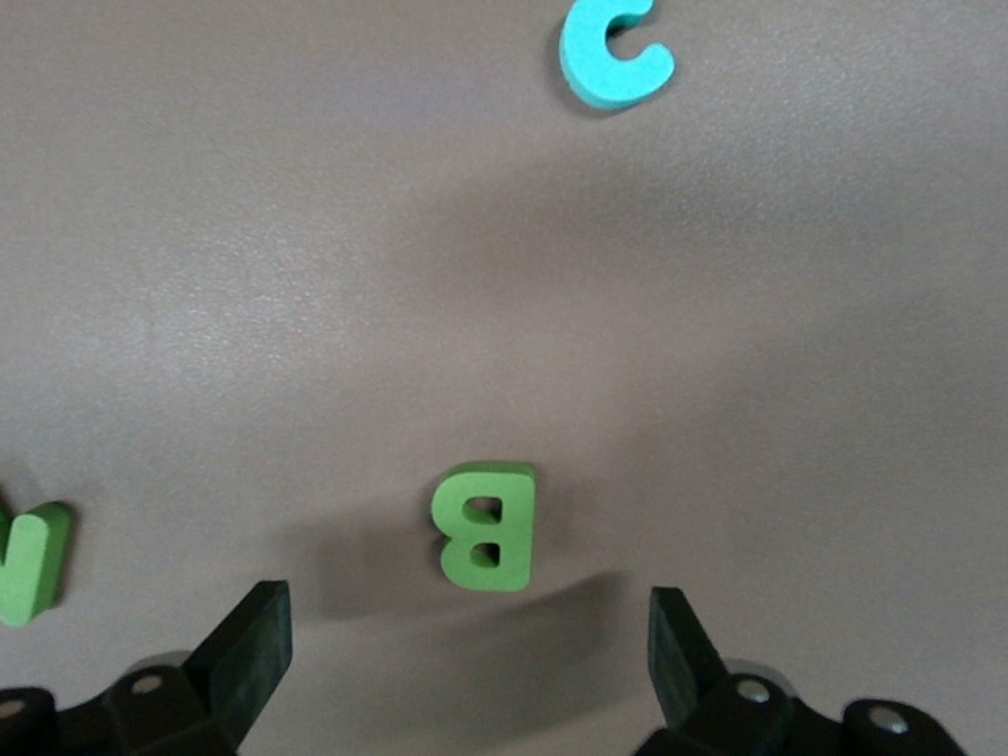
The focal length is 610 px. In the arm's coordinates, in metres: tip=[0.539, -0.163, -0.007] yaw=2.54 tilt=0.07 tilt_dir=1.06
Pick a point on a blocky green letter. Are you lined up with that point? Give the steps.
Blocky green letter: pixel (489, 550)
Spot straight below the gripper: (470, 615)
Offset right in the picture ≈ 0.005 m
Offset up in the picture ≈ 0.021 m
Picture right, in the arm's axes = (cos(yaw), sin(yaw)) = (cos(2.54), sin(2.54)) = (-0.824, 0.566)
Picture up, in the arm's axes = (-sin(yaw), cos(yaw)) = (-0.566, -0.824)
Move = offset right × picture right + offset up × picture up = 0.005 × (-0.824, 0.566) + 0.021 × (-0.566, -0.824) = (-0.016, -0.014) m
Target = tip + move = (0.539, -0.163) + (-0.016, -0.014) = (0.523, -0.177) m
Length of the move = √((-0.016)² + (-0.014)²) = 0.021 m
Lined up (within 0.02 m)? 0.021 ≥ 0.02, so no
